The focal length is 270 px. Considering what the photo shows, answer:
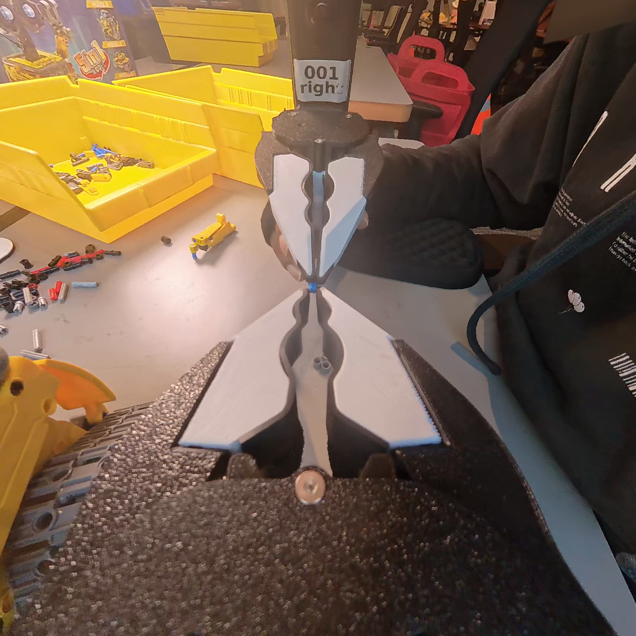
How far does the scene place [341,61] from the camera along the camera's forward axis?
7.07 inches

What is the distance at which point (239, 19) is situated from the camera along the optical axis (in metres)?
0.705

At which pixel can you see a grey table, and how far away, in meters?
[155, 327], 0.243 meters

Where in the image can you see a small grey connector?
(321, 363)

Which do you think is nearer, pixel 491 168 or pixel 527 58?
pixel 491 168

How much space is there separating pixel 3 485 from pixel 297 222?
0.158 m

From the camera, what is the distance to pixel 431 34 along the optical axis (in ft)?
12.234

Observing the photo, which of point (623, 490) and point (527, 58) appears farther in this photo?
point (527, 58)

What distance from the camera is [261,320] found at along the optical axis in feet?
0.352

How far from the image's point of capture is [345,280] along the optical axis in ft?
0.964

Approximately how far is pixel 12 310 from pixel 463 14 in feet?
17.437

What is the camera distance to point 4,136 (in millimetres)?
385

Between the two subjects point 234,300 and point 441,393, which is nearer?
point 441,393

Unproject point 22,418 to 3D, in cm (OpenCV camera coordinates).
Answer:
(-10.5, 3.6, 9.5)

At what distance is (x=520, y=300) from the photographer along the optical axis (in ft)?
0.799

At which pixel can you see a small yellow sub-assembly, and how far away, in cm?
[213, 237], 31.2 cm

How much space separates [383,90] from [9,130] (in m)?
0.714

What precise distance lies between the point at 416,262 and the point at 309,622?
0.954 ft

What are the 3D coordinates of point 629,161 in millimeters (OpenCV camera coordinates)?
(196, -98, 168)

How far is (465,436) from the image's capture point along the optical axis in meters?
0.066

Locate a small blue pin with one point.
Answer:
(312,286)
